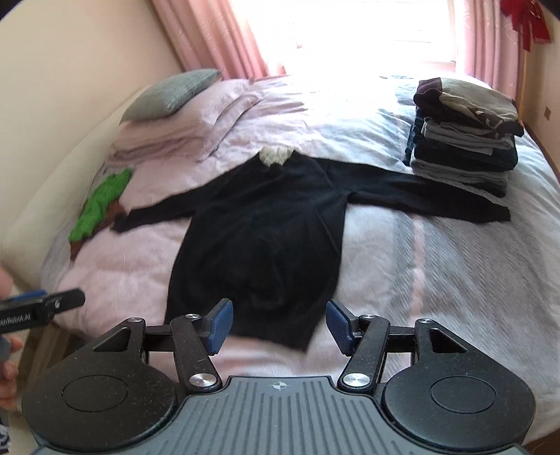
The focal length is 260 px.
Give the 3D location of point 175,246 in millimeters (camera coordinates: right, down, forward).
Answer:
(-289, 10, 683)

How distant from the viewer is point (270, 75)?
5.396ft

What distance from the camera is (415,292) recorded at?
0.431m

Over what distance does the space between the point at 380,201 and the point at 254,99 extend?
2.945ft

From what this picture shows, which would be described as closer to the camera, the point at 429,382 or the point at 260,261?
the point at 429,382

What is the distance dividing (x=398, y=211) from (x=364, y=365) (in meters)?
0.553

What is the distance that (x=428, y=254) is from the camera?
464 mm

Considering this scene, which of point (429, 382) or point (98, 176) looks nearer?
point (429, 382)

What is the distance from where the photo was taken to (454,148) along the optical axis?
485 mm

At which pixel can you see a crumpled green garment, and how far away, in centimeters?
[100, 203], 89.6 centimeters

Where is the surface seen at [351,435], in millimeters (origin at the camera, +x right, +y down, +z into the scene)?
(14, 39, 40)

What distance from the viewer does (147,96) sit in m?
0.935

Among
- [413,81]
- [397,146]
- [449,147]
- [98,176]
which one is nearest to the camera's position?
[449,147]

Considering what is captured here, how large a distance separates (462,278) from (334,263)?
262 mm

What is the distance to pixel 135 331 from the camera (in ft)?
0.260

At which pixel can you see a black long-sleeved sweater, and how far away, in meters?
[266,238], 0.593 meters

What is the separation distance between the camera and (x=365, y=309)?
17.43 inches

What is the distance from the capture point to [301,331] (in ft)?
1.455

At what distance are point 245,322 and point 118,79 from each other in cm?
175.0
